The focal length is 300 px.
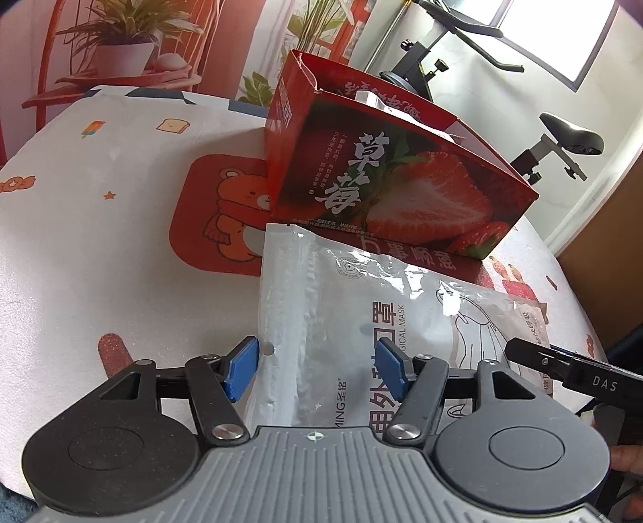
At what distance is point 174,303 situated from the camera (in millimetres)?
190

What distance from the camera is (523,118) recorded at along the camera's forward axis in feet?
2.935

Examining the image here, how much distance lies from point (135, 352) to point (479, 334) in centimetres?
23.5

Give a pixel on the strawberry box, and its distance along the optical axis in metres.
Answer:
(386, 189), 0.267 metres

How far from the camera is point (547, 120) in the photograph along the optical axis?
0.658 meters

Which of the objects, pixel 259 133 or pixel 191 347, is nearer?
pixel 191 347

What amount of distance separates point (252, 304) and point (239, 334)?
0.088 ft

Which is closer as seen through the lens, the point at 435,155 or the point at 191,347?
the point at 191,347

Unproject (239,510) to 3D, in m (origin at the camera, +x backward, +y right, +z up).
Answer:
(-0.037, -0.013, -0.040)

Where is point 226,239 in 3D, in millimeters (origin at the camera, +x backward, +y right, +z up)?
(-246, -76, 27)

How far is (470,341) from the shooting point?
0.607 ft

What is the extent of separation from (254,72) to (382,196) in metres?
0.689

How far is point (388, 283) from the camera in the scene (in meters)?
0.179

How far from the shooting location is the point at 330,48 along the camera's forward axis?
755mm

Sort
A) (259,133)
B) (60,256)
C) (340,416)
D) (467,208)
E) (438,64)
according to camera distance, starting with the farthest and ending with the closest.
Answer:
(438,64), (259,133), (467,208), (60,256), (340,416)

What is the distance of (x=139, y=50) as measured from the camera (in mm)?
448

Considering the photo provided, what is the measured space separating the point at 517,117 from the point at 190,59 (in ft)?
3.971

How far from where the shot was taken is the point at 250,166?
12.99 inches
